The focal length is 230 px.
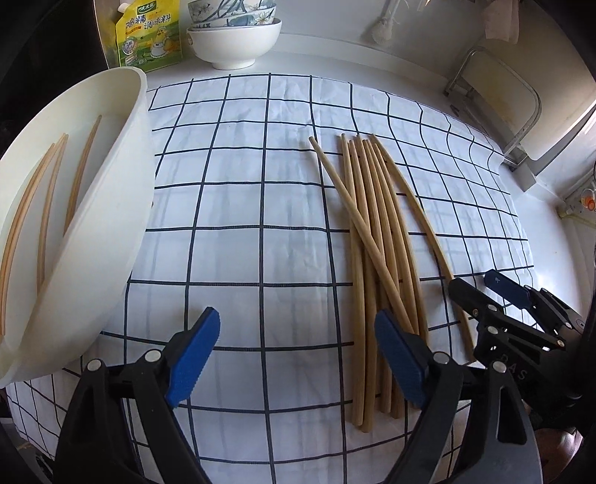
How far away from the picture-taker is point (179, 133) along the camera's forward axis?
178 mm

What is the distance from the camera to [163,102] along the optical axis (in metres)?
0.189

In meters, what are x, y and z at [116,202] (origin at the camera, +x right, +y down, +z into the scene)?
(-0.085, -0.022, 0.081)

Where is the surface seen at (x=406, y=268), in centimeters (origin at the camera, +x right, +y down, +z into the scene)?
(7.8, 1.4, 15.1)

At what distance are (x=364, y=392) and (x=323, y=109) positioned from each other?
26.0cm

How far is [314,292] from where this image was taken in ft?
0.461

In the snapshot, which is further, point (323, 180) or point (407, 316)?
point (323, 180)

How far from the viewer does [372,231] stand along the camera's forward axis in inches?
6.36

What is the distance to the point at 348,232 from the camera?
0.162m

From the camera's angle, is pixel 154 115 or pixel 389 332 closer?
pixel 389 332

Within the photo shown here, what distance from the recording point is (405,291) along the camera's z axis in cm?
14.6

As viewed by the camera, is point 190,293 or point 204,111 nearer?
point 190,293

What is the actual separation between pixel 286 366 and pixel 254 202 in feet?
0.367

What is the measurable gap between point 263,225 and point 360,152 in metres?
0.117

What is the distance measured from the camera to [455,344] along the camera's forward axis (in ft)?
0.454

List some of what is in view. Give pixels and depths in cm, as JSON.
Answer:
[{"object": "checked cloth", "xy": [238, 208], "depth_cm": 15.5}, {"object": "white tub", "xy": [111, 208], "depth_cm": 7.8}]

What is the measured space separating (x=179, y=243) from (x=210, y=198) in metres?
0.041

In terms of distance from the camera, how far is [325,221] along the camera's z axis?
0.162 m
